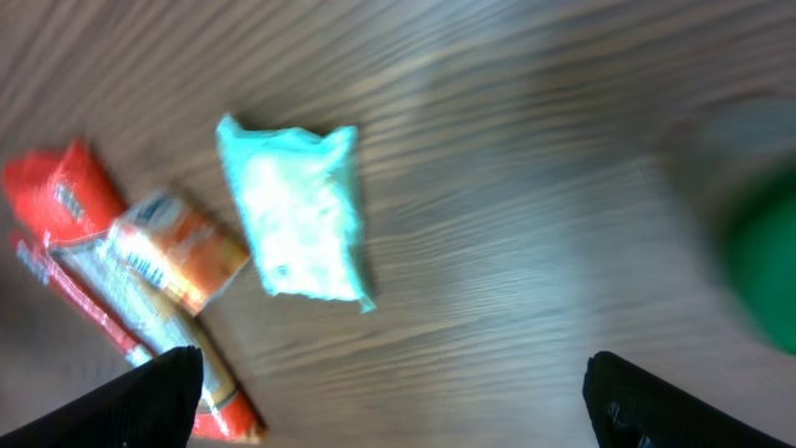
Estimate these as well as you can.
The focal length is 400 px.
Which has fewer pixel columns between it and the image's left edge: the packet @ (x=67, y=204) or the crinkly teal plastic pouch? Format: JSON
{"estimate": "the packet"}
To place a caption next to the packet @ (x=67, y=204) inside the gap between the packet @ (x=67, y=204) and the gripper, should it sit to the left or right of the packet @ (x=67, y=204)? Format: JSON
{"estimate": "right"}
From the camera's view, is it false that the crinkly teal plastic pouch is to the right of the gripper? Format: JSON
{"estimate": "yes"}
